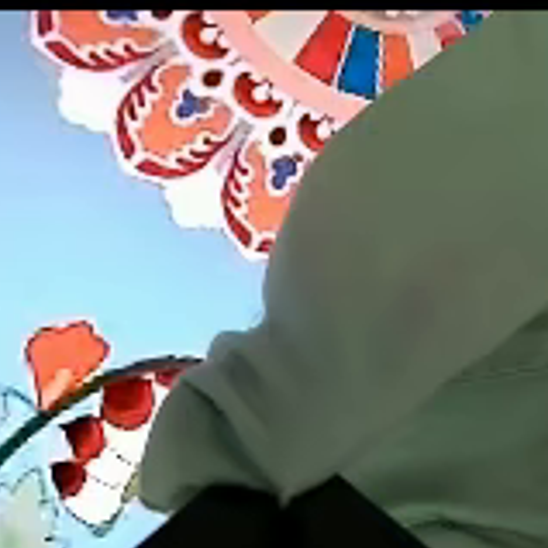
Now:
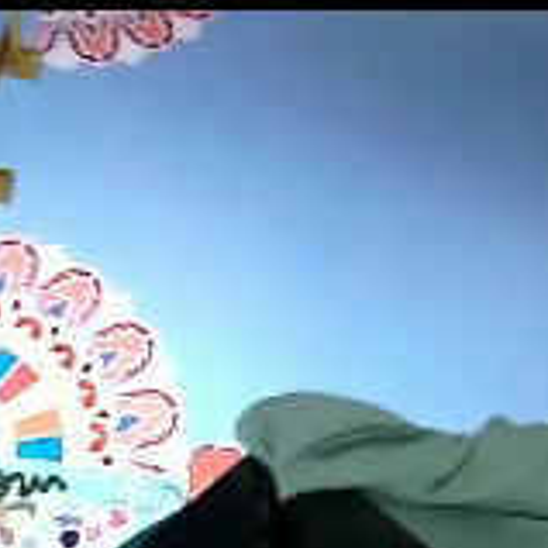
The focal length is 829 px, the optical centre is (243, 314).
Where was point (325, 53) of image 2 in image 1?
out of view
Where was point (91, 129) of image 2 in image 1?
out of view
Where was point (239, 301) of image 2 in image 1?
[16, 138]
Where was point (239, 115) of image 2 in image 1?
out of view
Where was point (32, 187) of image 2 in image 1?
out of view
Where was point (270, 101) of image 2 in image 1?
out of view
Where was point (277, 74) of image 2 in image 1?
out of view
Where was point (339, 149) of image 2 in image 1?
out of view
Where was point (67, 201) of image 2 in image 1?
out of view
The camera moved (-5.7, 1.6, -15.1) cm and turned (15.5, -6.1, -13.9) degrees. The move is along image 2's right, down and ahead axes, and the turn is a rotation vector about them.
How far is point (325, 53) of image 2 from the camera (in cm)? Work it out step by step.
Same point in image 1: out of view, so can't triangulate
Depth ≈ 67.7 cm
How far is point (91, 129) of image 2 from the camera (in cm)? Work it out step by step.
Same point in image 1: out of view, so can't triangulate
Depth ≈ 61.5 cm
